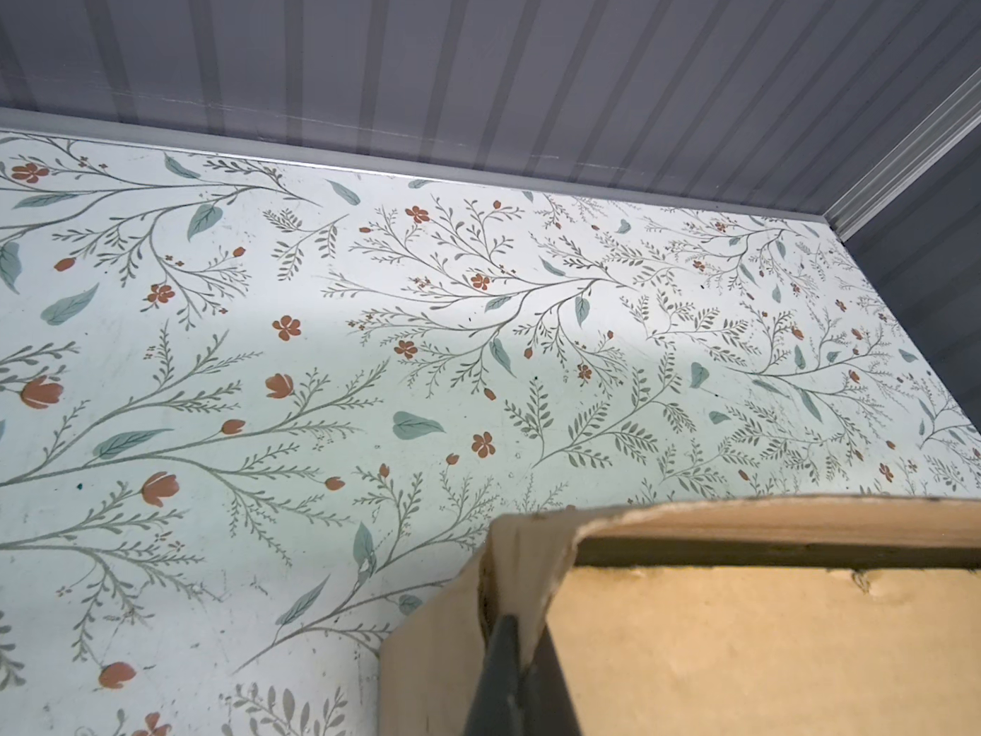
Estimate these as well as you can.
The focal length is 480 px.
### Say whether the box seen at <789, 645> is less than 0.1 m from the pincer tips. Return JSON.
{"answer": true}

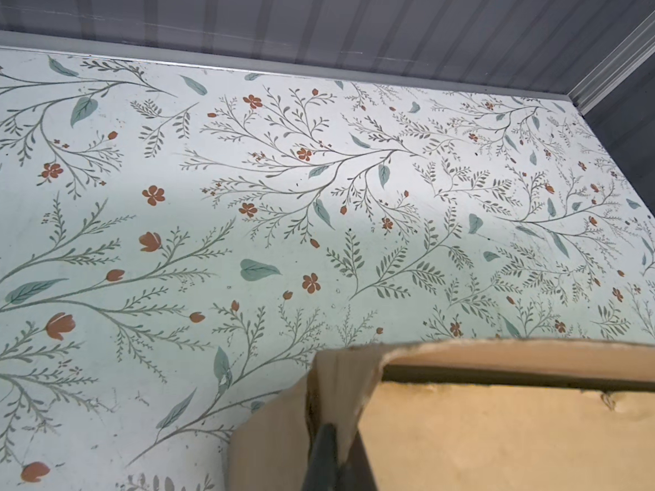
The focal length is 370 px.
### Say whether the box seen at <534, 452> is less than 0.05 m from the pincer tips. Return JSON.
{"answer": false}

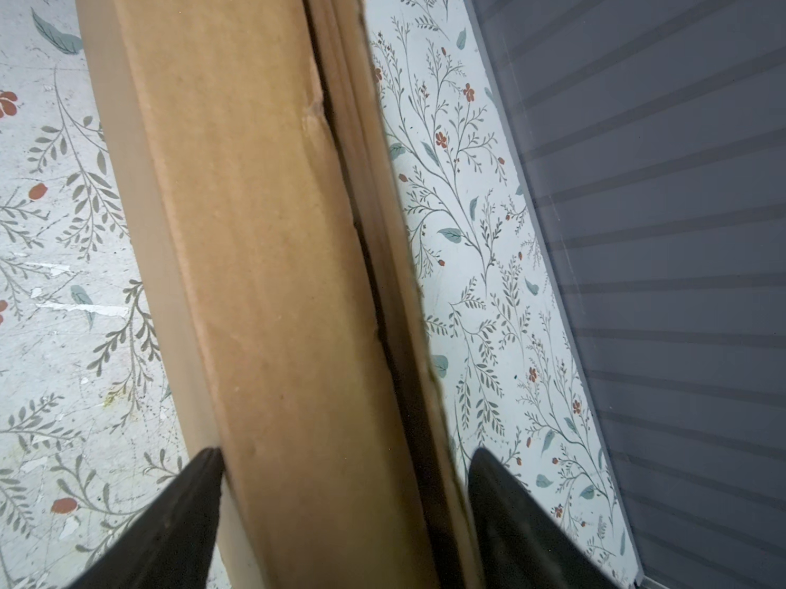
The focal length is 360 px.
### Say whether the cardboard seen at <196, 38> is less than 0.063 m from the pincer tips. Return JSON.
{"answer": false}

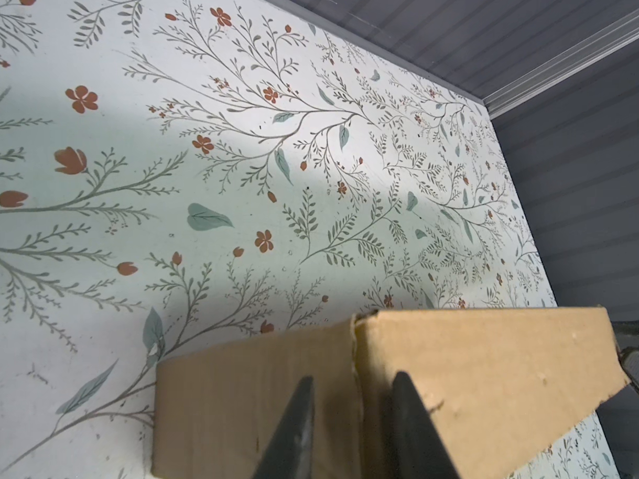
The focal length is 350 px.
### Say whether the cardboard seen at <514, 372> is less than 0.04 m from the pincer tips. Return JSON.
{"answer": false}

